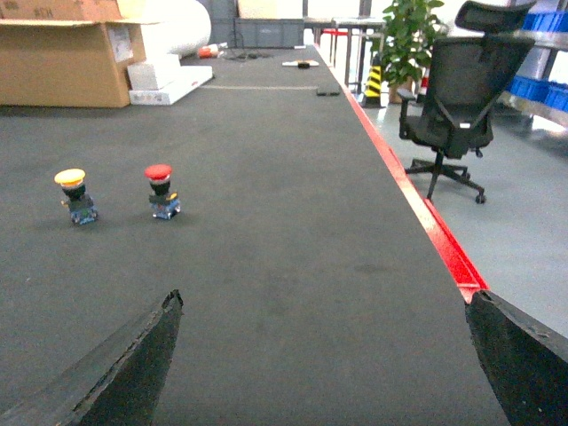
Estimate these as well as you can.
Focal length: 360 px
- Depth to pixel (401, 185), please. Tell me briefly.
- Estimated at 691mm.
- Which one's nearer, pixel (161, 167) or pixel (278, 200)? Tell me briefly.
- Pixel (161, 167).
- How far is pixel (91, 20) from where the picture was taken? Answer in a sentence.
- It's about 1072mm away.
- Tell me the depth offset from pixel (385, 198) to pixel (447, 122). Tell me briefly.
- About 1443mm.
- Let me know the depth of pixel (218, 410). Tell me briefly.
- Maybe 307mm.
